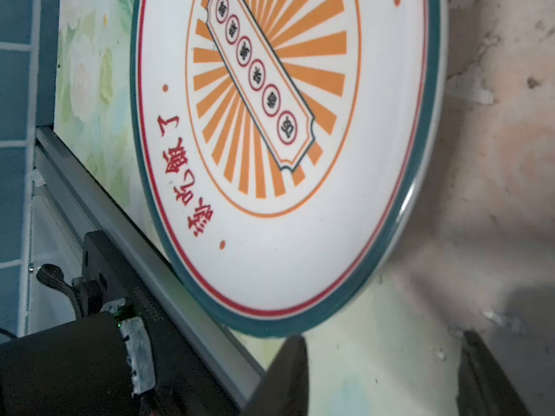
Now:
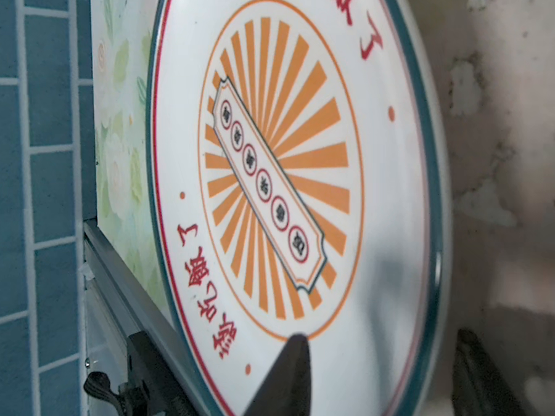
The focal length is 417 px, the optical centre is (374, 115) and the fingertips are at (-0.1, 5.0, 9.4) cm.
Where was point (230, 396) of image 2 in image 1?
[203, 268]
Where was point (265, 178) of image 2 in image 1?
[259, 68]
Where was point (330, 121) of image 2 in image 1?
[333, 12]
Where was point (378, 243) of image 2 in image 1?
[368, 120]
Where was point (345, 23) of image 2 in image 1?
out of view
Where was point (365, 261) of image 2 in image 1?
[352, 138]
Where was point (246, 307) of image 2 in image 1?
[225, 191]
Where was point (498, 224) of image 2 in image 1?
[477, 102]
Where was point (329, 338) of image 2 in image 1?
[309, 207]
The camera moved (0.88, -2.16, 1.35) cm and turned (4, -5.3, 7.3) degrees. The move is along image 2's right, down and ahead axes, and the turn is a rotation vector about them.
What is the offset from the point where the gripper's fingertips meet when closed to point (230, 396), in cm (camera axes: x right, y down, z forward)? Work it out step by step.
Same point in image 1: (203, 268)
Lens distortion: small, but non-square pixels can throw off triangulation
Depth by eye ≈ 15.4 cm
Right of the camera ≈ -5.4 cm
Down from the camera ≈ 9.7 cm
From the fingertips = (right, down, depth) − fingertips = (-5.4, 9.7, 15.4) − (-0.1, 5.0, 9.4) = (-5.3, 4.7, 6.0) cm
Would closing now pinch that exact spot? no
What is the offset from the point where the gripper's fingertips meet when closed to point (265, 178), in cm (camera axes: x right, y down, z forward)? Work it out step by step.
Same point in image 1: (259, 68)
Lens distortion: small, but non-square pixels can throw off triangulation
Depth by eye ≈ 14.7 cm
Right of the camera = (x − centre x) × depth ÷ focal length = (265 − 374) × 14.7 ÷ 417 = -3.8 cm
Down from the camera = (y − centre y) × depth ÷ focal length = (178 − 115) × 14.7 ÷ 417 = 2.2 cm
From the fingertips = (right, down, depth) − fingertips = (-3.8, 2.2, 14.7) − (-0.1, 5.0, 9.4) = (-3.7, -2.8, 5.3) cm
Would closing now pinch that exact spot? no
